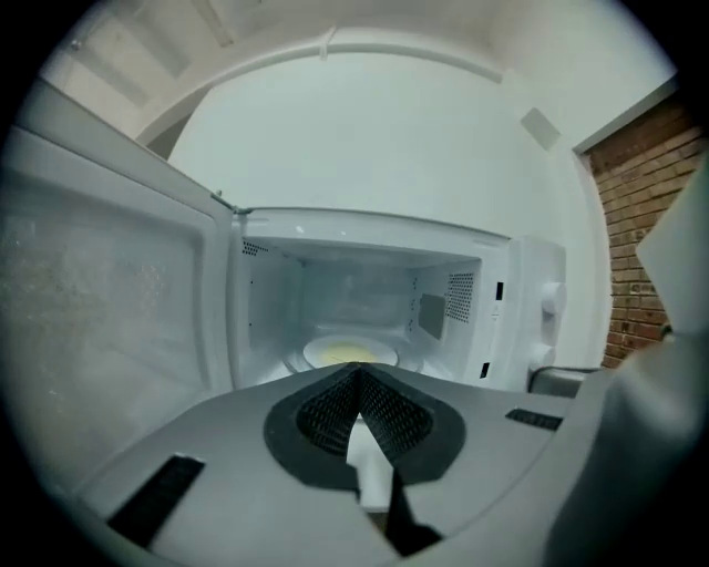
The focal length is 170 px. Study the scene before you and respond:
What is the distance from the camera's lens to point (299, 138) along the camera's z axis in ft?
1.756

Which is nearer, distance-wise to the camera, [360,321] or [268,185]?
[360,321]

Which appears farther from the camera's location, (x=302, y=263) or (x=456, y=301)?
(x=302, y=263)

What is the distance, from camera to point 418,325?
333mm

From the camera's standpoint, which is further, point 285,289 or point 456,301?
point 285,289

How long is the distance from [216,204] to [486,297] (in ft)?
0.983

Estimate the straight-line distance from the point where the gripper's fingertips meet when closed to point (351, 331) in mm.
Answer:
303

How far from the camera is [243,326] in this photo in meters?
0.181

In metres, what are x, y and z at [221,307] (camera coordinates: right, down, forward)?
(-0.142, 0.027, 0.147)

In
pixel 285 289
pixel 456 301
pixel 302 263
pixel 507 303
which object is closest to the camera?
pixel 507 303

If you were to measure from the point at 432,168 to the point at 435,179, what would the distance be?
49 mm

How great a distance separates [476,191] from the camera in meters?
0.499

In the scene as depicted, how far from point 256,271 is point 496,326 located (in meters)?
0.312

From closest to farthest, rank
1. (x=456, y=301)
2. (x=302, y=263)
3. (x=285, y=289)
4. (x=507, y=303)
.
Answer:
1. (x=507, y=303)
2. (x=456, y=301)
3. (x=285, y=289)
4. (x=302, y=263)

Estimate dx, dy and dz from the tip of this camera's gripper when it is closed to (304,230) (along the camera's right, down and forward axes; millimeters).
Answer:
(-61, -106, 53)

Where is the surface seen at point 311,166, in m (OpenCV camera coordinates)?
(-0.162, -0.423, 0.531)

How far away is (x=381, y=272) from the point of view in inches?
16.41

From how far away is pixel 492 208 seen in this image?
49.6 cm

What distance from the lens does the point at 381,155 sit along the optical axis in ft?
1.702

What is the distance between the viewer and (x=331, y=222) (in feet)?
0.531

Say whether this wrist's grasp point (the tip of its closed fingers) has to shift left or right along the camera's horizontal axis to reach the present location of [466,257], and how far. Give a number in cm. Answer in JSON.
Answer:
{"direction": "right", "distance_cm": 12.1}

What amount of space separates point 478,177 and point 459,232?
0.607 m

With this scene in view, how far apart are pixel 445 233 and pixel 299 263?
12.62 inches

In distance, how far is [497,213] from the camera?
0.494m

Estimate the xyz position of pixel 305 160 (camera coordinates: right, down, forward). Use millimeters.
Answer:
(-191, -459, 533)

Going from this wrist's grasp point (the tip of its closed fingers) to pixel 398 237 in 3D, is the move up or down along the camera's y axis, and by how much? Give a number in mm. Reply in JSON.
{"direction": "up", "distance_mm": 98}

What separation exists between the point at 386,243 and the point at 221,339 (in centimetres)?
20.4
